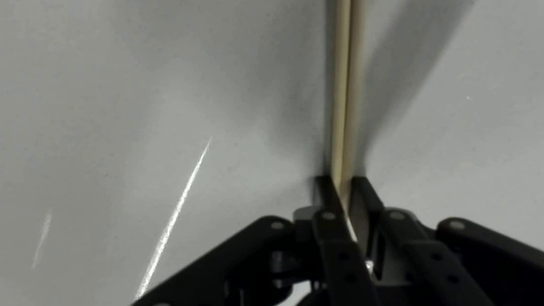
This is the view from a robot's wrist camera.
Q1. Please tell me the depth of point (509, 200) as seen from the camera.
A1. Around 17.3 centimeters.

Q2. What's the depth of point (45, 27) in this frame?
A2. Around 14.7 centimeters.

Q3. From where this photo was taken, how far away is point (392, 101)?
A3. Around 15.6 centimeters.

